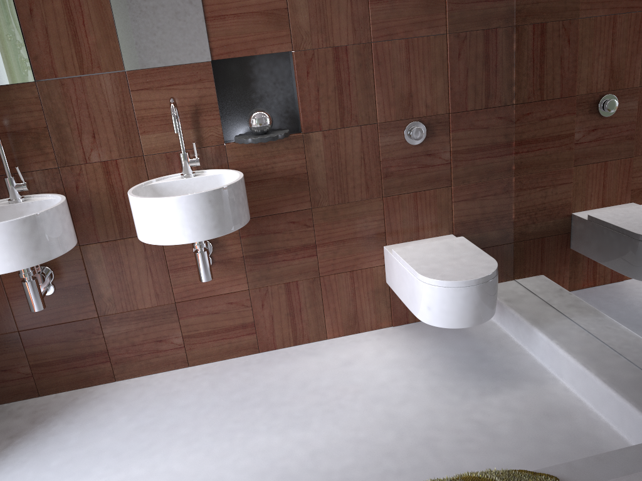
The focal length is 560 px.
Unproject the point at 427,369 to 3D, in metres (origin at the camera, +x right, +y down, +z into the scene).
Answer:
(0.43, 0.52, 2.25)

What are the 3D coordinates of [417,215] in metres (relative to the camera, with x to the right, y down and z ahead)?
(0.43, -0.11, 2.46)

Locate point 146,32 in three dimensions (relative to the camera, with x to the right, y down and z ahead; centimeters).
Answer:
(-64, -76, 203)

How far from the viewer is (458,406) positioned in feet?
6.61

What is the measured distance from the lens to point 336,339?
2.57 meters

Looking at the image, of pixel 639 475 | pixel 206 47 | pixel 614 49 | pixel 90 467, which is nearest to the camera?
pixel 639 475

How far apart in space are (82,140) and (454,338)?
5.70 ft

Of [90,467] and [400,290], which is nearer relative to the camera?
[90,467]

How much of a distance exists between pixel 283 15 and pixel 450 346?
1.52 m

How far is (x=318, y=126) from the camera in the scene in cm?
226

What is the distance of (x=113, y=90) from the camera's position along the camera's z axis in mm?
2067

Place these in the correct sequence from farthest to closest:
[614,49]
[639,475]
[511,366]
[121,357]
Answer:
1. [121,357]
2. [511,366]
3. [614,49]
4. [639,475]

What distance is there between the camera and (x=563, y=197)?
7.07 ft

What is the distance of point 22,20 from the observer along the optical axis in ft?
6.36

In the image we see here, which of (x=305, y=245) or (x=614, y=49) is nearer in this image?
(x=614, y=49)

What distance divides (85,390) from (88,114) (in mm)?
1165

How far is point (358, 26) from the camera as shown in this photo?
217cm

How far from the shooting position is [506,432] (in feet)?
6.10

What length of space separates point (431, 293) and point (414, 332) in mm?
548

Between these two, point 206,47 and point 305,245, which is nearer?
point 206,47

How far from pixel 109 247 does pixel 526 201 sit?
5.81 ft

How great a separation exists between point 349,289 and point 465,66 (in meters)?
1.07

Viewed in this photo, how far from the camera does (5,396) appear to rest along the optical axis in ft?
7.68
